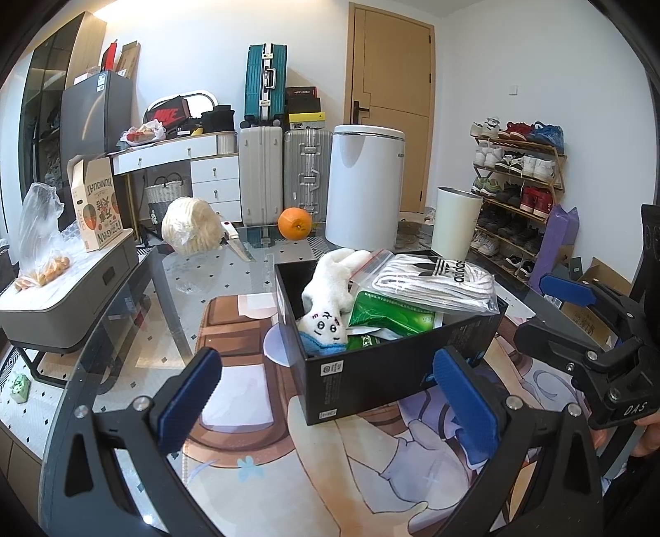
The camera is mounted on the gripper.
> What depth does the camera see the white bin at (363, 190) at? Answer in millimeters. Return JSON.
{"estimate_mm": 418}
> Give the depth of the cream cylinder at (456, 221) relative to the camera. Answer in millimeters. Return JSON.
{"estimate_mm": 381}
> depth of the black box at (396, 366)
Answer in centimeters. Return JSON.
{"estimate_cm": 15.1}
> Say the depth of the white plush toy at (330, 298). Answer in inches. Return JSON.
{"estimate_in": 7.5}
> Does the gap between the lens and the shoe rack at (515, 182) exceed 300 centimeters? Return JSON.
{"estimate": false}
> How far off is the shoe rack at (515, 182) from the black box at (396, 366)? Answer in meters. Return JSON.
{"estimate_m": 1.769}
